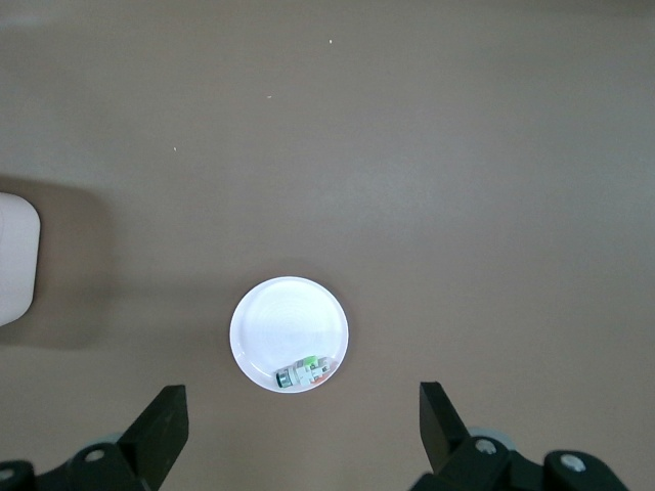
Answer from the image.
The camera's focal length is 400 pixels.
Is the camera closer to the spot at pixel (606, 219) than to the spot at pixel (508, 448)? Write 1 for yes and 0 for no.
0
How far back from the lens is the spot at pixel (272, 291), in mm? A rough figure will do. Digits only.
623
What's the range from the camera to the spot at pixel (200, 63), in mm? A rough figure will do. Digits only.
607
how far apart the spot at pixel (140, 25) and the spot at pixel (200, 63)
(in mm) A rough figure will do. Digits only.
107
Tell me how far it is between the spot at pixel (606, 219) and the spot at pixel (370, 165). (in mm) A rough figure will do. Digits only.
397
What is the distance between the camera and the spot at pixel (140, 25), in mm? A rough figure will do. Digits only.
601
I'd like the distance from the camera to the spot at pixel (321, 436). (in mm) A rough figure will do. Digits only.
644
